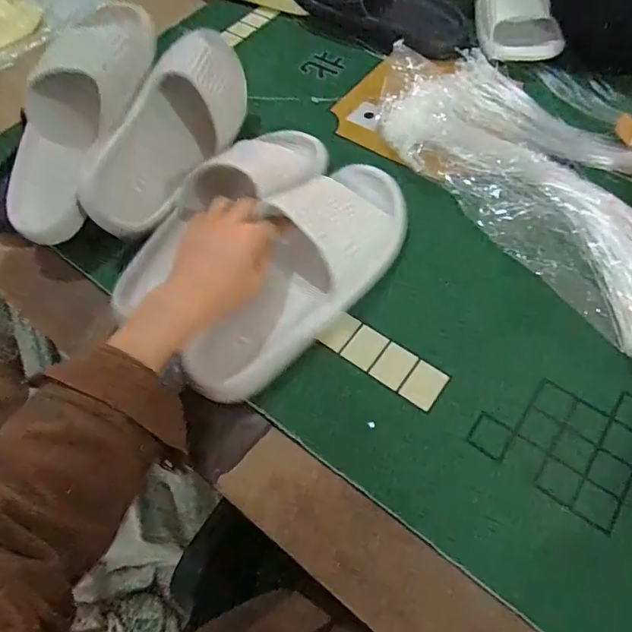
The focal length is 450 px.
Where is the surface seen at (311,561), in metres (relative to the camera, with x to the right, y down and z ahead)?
(-0.004, 0.182, 0.336)

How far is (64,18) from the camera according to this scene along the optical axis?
0.783 metres

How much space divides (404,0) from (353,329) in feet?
1.736

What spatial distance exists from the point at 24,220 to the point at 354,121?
15.60 inches

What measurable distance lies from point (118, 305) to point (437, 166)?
14.46 inches

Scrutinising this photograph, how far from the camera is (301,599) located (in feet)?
1.180

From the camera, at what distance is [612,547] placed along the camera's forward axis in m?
0.324

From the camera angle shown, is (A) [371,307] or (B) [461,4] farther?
(B) [461,4]

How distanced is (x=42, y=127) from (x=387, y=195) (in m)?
0.362

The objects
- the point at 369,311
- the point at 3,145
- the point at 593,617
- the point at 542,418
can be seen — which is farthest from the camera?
the point at 3,145

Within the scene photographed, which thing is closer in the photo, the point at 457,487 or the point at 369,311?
the point at 457,487

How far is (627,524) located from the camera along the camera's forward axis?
331 millimetres

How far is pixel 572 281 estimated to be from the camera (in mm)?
432

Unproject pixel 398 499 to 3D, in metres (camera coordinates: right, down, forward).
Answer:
(0.065, 0.145, 0.360)

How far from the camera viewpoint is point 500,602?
315 mm

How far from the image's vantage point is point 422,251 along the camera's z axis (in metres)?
0.469

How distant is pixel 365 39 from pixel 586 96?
0.308 metres

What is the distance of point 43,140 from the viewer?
47.2cm

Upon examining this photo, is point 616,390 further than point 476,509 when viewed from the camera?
Yes

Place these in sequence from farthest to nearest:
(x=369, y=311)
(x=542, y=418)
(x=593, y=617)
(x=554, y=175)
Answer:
1. (x=554, y=175)
2. (x=369, y=311)
3. (x=542, y=418)
4. (x=593, y=617)

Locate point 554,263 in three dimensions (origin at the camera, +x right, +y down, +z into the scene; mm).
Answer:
(234, -51, 444)

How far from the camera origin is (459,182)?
497 mm

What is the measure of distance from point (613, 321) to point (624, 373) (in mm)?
47
